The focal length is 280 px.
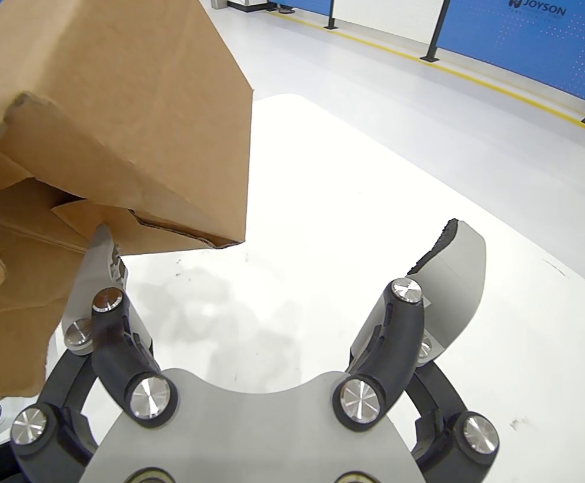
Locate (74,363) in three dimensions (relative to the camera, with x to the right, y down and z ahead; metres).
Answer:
(-0.067, 0.038, 0.083)

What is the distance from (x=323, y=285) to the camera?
0.363m

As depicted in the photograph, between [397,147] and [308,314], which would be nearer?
[308,314]

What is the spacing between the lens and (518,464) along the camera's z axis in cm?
25.9

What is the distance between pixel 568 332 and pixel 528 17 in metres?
2.693

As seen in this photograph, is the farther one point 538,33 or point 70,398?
point 538,33

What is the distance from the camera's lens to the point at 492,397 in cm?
29.3

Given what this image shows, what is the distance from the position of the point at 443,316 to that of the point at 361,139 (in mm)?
532

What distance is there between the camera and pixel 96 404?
27.2 centimetres

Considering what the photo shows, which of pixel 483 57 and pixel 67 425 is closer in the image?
pixel 67 425

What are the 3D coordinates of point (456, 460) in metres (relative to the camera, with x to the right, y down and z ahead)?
(0.038, 0.051, 0.071)

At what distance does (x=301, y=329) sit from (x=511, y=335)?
0.235 metres

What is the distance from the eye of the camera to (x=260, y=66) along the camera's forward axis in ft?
7.907

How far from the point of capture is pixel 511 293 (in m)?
0.362

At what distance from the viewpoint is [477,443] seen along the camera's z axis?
0.240 ft

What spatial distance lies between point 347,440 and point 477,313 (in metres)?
0.353

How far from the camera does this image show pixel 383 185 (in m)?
0.479
